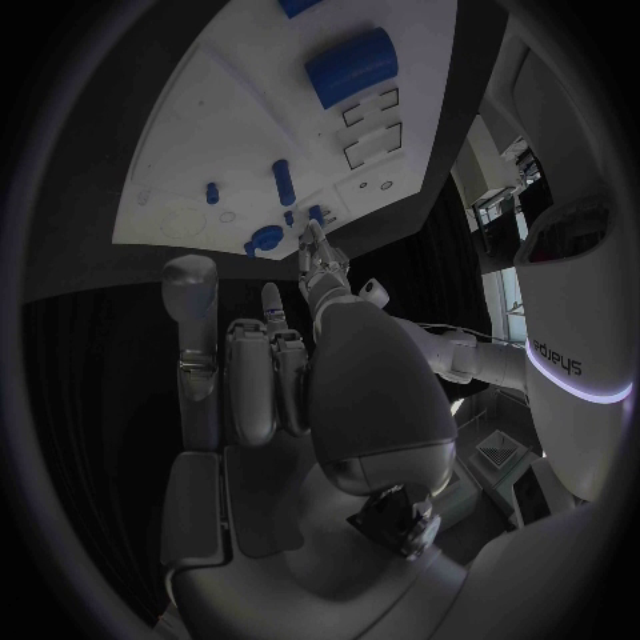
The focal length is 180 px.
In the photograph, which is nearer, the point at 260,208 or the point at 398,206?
the point at 260,208

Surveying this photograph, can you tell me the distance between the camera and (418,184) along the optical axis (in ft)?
0.927

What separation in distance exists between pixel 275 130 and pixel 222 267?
1.060 ft

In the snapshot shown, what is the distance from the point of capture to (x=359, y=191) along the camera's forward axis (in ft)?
0.864

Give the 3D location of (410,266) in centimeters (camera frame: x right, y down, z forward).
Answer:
(78.8, -35.0, 134.6)

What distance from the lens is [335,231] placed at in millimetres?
422

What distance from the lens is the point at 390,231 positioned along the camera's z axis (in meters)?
0.548

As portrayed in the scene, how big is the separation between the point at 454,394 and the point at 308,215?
1.565 m

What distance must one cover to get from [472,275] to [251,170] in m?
1.613

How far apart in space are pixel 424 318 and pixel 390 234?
0.996 metres

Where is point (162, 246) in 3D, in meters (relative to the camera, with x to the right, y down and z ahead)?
(-0.235, -0.089, 0.207)

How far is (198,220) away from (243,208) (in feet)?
0.219

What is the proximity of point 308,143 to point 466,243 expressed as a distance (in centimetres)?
155.7

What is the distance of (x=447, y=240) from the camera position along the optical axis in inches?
45.57

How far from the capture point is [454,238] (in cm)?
112.7

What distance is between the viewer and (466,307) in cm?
114.2

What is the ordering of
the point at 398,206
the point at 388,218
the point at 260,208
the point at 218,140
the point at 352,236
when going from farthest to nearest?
the point at 352,236 > the point at 388,218 > the point at 398,206 > the point at 260,208 > the point at 218,140

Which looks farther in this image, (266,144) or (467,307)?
(467,307)

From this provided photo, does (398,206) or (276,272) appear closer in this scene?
(398,206)

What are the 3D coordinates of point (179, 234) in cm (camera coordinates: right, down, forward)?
(-19.3, -9.6, 20.1)

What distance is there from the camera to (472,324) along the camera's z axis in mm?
1106

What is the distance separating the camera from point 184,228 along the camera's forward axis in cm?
19.8

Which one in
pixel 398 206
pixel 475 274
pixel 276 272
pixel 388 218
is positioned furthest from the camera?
pixel 475 274
